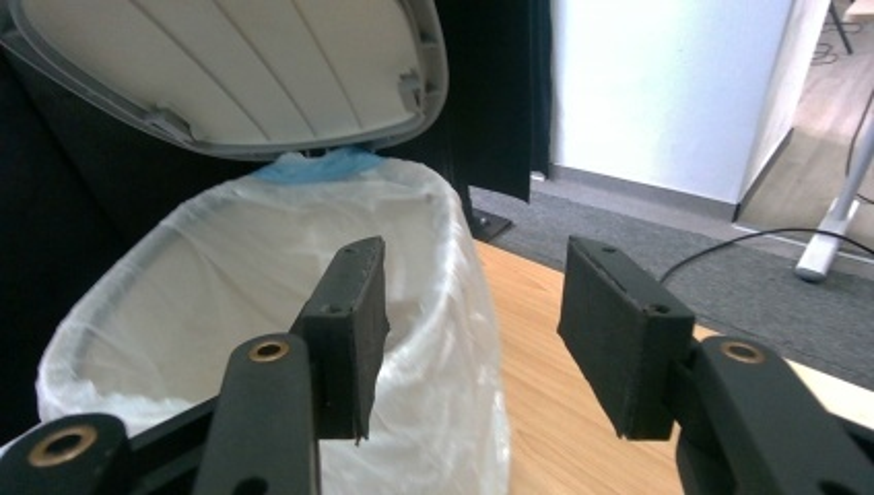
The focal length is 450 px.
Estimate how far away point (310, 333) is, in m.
0.071
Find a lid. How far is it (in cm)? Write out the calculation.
Location: (252, 79)
Edges: (54, 79), (446, 79)
Size in the image = 446 - 54 = 392 px
True size ~ 19.3 cm
Depth = focal length * true size / size in the image = 450 * 19.3 / 392 = 22.2 cm
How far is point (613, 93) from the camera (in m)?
1.668
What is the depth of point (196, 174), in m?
1.079
